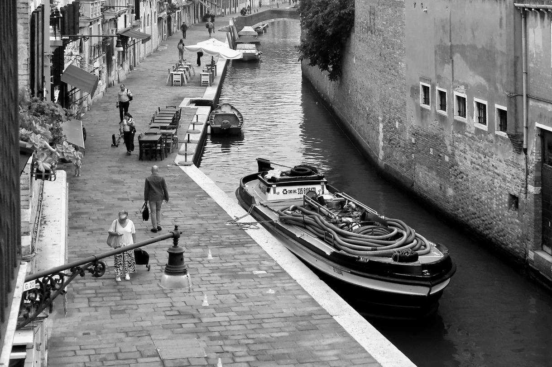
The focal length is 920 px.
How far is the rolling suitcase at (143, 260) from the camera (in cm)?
1496.9
